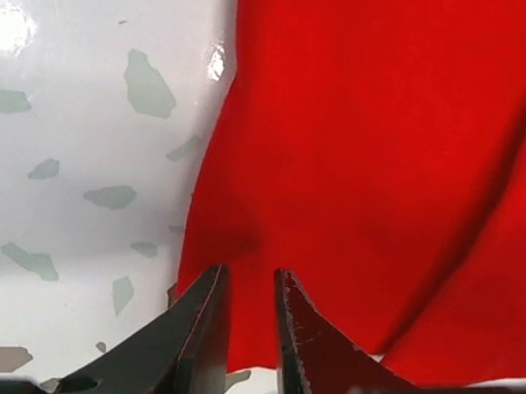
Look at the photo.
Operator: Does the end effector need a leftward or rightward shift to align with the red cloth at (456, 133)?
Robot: right
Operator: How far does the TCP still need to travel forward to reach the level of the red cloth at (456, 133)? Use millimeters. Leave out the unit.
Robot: 43
